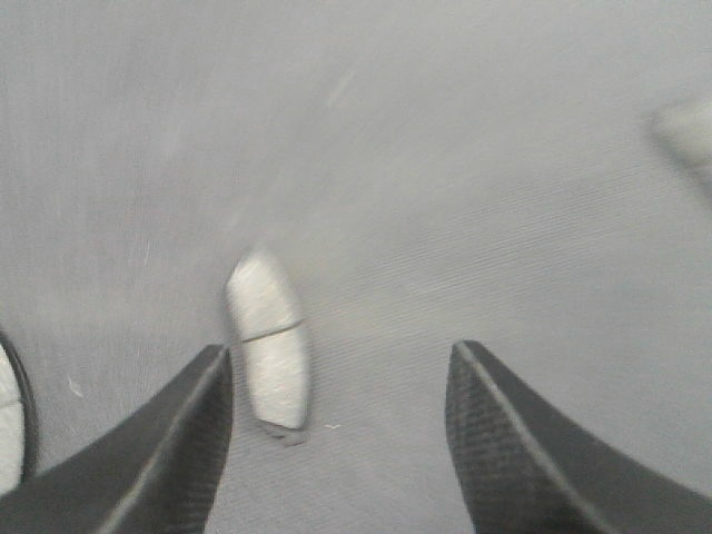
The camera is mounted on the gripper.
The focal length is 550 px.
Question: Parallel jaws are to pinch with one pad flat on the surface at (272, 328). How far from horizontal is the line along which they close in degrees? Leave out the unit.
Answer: 89

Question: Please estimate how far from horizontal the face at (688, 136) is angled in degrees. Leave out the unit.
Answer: 10

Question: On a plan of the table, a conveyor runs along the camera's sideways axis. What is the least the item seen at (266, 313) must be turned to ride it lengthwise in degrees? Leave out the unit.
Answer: 72

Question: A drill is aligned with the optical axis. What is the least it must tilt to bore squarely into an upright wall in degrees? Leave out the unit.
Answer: 69

